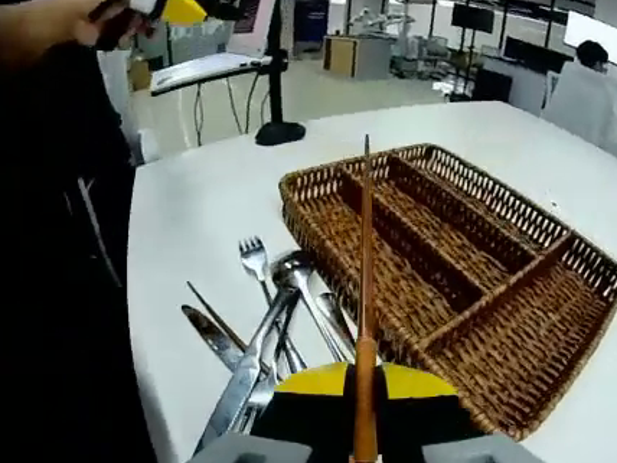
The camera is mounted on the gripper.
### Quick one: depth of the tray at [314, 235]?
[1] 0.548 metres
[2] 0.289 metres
2

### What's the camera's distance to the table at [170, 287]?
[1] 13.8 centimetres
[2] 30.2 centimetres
2

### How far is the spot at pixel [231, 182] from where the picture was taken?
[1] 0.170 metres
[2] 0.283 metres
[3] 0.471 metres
3

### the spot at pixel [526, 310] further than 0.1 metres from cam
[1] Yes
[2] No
1

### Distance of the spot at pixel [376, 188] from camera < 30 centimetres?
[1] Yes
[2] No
2

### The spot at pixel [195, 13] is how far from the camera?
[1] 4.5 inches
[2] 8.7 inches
2

